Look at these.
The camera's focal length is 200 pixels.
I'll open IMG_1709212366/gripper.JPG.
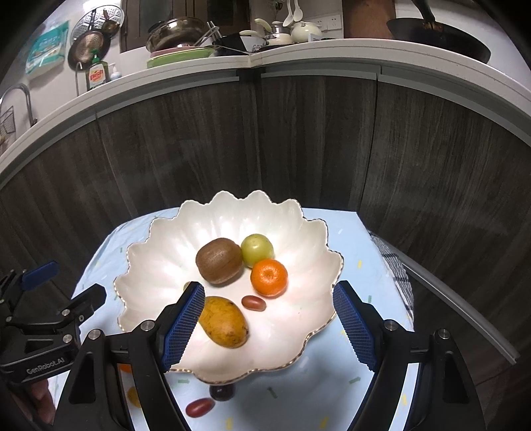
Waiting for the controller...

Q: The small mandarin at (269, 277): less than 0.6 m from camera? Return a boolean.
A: true
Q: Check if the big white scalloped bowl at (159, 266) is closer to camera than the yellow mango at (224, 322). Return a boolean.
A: false
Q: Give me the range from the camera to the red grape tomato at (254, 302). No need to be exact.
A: Its depth is about 0.24 m.
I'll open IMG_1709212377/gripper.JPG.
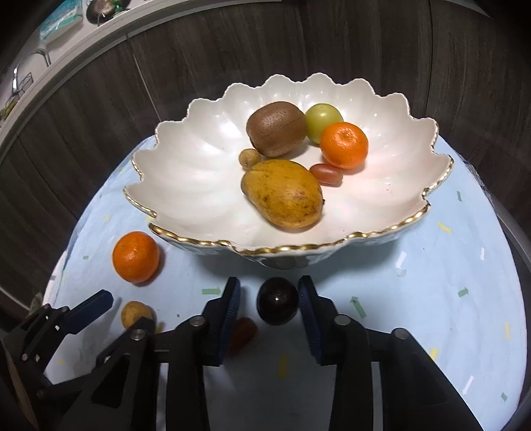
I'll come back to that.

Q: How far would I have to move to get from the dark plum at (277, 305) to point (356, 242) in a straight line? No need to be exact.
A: They're about 0.06 m apart.
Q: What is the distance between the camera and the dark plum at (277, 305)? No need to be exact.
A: Somewhere near 0.11 m.
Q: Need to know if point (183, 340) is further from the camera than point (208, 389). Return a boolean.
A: false
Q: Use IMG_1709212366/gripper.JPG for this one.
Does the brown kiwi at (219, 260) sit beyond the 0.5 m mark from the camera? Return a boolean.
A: false
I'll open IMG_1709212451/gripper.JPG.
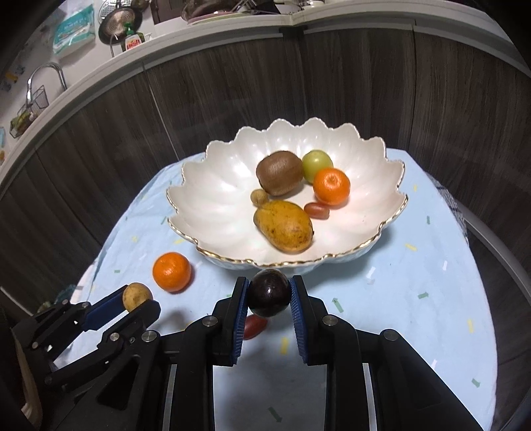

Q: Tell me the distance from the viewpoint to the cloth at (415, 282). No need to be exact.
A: The camera is 0.17 m from the cloth at (415, 282).
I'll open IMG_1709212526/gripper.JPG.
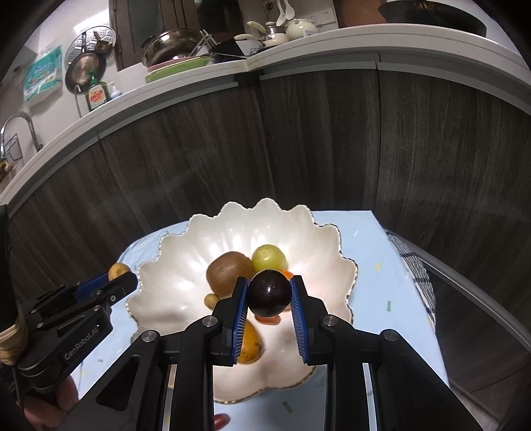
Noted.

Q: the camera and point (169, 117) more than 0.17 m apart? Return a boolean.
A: true
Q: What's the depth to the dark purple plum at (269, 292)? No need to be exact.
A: Maybe 0.10 m.
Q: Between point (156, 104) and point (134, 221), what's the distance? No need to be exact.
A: That's roughly 0.32 m.
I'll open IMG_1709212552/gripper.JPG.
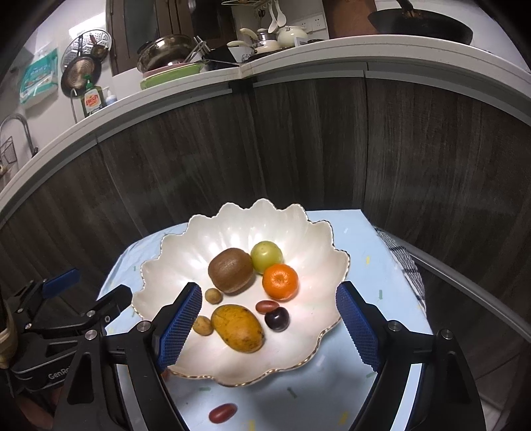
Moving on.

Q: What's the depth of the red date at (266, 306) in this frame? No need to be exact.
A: About 0.24 m.
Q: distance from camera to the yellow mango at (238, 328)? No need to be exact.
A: Approximately 0.20 m.
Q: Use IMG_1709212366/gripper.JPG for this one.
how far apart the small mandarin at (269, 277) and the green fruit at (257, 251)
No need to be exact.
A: Estimated: 0.04 m.
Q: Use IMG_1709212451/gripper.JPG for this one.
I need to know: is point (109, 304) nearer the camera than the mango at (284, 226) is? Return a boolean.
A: true
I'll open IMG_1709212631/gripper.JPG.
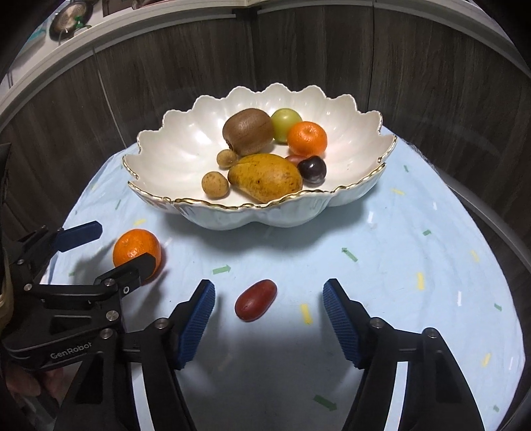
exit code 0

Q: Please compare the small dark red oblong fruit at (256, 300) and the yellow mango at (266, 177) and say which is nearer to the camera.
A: The small dark red oblong fruit is nearer.
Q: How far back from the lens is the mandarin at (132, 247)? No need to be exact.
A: Roughly 0.14 m from the viewpoint.
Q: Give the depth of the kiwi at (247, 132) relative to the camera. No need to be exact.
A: Roughly 0.21 m.
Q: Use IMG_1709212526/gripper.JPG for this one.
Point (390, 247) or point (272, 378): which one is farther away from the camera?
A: The more distant is point (390, 247).
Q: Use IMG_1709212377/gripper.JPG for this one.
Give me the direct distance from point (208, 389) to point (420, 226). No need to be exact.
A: It comes to 0.20 m.
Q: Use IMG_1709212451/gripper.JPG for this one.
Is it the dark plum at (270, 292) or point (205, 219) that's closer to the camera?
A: The closer one is the dark plum at (270, 292).
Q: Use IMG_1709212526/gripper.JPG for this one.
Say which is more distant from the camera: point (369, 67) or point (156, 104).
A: Point (156, 104) sits farther back.
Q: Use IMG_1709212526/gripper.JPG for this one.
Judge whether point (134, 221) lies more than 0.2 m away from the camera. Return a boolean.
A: true
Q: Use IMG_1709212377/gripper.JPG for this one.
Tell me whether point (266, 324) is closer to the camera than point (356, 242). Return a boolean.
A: false
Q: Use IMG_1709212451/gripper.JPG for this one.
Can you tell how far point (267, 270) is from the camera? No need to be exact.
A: Approximately 0.12 m.
